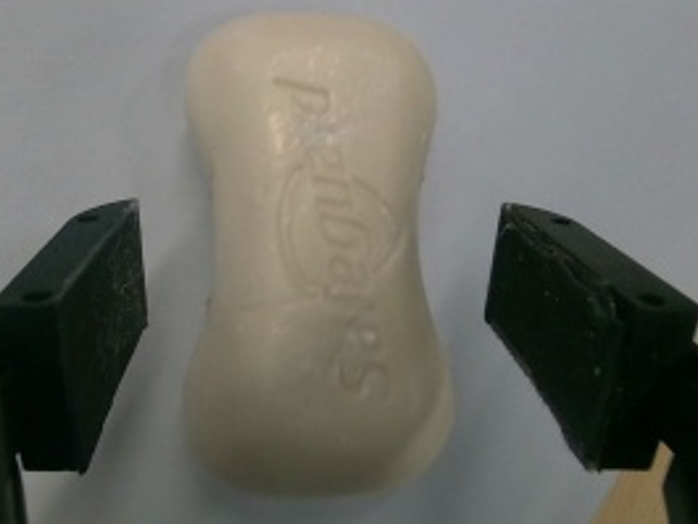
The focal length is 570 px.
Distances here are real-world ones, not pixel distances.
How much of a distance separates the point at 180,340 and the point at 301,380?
39 millimetres

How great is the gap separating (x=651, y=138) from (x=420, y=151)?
0.273 feet

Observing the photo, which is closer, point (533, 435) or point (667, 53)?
point (533, 435)

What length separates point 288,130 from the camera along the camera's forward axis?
10.3 centimetres

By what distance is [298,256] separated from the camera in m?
0.100

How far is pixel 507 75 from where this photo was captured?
15.3 cm

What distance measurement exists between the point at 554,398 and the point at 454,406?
0.048 meters

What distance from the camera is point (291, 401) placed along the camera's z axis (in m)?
0.097

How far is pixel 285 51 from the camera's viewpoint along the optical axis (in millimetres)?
105

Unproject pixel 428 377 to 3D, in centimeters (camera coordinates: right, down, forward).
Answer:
(1.4, 2.1, 10.6)

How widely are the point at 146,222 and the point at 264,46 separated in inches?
1.87

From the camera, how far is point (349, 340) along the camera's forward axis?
0.327 feet

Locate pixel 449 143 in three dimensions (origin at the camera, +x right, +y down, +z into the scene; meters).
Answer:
(0.024, -0.030, 0.146)

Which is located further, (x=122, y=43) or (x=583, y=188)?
(x=583, y=188)

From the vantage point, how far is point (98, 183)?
123mm

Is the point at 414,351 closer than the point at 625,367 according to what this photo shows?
No

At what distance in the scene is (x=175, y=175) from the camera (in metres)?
0.127
